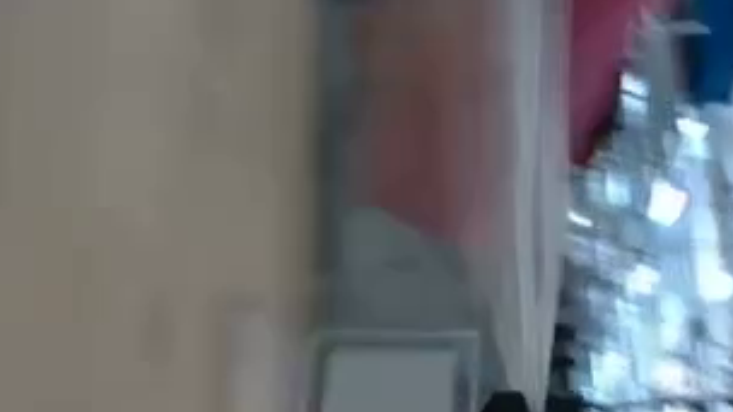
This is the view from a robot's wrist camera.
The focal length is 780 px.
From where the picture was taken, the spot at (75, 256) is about 28.8 cm away.
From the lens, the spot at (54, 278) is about 27.3 cm away.
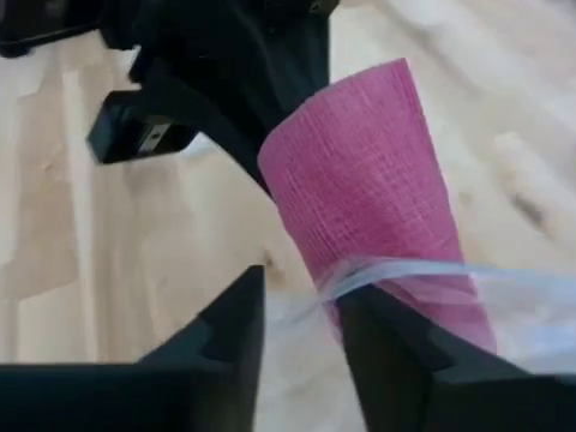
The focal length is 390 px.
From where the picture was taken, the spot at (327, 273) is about 11.0 cm away.
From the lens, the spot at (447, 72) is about 36.1 cm away.
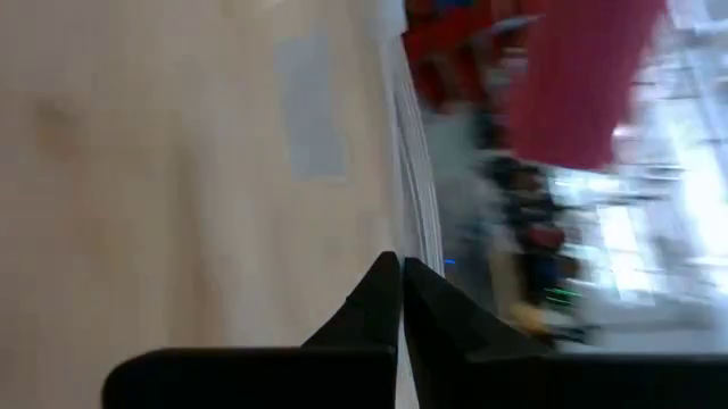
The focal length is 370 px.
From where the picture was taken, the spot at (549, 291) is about 294.2 cm away.
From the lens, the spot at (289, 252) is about 24.1 cm away.
